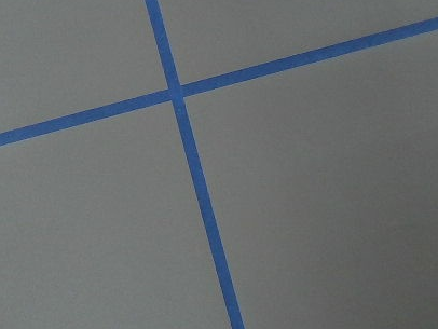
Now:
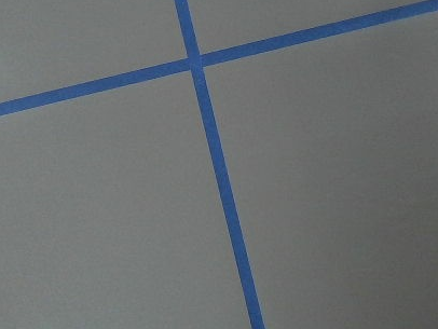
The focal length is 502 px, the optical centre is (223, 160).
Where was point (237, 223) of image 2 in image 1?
[222, 250]
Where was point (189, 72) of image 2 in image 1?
[170, 103]
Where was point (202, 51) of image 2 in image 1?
[182, 82]
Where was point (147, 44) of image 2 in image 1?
[128, 76]
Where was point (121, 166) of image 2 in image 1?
[105, 197]
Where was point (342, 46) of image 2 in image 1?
[319, 74]
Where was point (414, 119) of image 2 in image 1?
[392, 143]
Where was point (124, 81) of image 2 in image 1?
[106, 113]
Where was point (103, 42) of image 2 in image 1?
[84, 75]
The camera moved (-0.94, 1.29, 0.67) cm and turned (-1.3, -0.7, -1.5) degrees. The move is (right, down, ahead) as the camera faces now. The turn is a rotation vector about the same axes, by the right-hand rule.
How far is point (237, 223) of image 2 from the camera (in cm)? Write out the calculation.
Same point in image 1: (222, 250)
Lens distortion: small
Without the rotation = (222, 250) rotated by (1.3, 0.7, 1.5) degrees = (226, 238)
Parallax in y = 238 - 223 = 15 px
Pixels from centre = 238 - 160 = 78 px
Depth = (focal length * move down - pixels from centre * move ahead) / parallax = (502 * 1.29 - 78 * 0.67) / 15 = (647.58 - 52.26) / 15 = 595.32 / 15 = 39.7 cm
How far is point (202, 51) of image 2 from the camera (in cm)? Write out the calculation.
Same point in image 1: (182, 82)
Lens distortion: small
Without the rotation = (182, 82) rotated by (1.3, 0.7, 1.5) degrees = (190, 69)
Parallax in y = 69 - 51 = 18 px
Pixels from centre = 69 - 160 = -91 px
Depth = (focal length * move down - pixels from centre * move ahead) / parallax = (502 * 1.29 - (-91) * 0.67) / 18 = (647.58 - (-60.97)) / 18 = 708.55 / 18 = 39.4 cm
